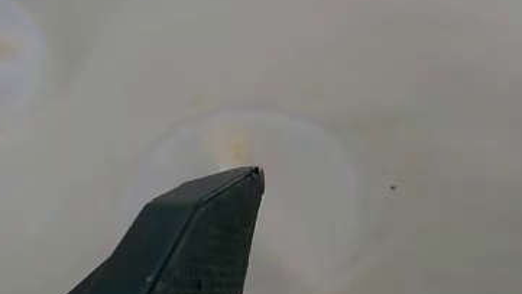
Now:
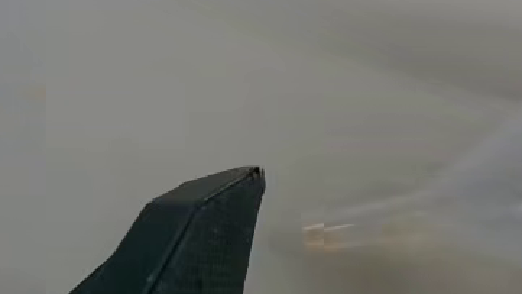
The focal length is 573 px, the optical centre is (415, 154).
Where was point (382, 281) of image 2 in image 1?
[345, 123]
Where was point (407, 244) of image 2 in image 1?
[354, 99]
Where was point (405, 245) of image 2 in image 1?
[353, 100]
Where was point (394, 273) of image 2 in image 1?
[351, 117]
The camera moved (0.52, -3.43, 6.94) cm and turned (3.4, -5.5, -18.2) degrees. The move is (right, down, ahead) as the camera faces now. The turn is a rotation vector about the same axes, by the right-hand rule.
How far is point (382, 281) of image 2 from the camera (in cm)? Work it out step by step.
In image 1: (345, 123)
Lens distortion: small
With the camera's turn undone = (345, 123) rotated by (-3.4, 5.5, 18.2) degrees = (407, 145)
Shift in y = 145 − 281 = -136 px
Pixels from centre = 145 − 154 = -9 px
Depth = (focal length × move down − pixels from centre × move ahead) / shift = (573 × (-3.43) − (-9) × 6.94) / (-136) = (-1965.39 − (-62.46)) / (-136) = -1902.93 / (-136) = 14.0 cm
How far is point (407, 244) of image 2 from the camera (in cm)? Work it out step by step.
In image 1: (354, 99)
Lens distortion: small
With the camera's turn undone = (354, 99) rotated by (-3.4, 5.5, 18.2) degrees = (423, 125)
Shift in y = 125 − 244 = -119 px
Pixels from centre = 125 − 154 = -29 px
Depth = (focal length × move down − pixels from centre × move ahead) / shift = (573 × (-3.43) − (-29) × 6.94) / (-119) = (-1965.39 − (-201.26)) / (-119) = -1764.13 / (-119) = 14.8 cm
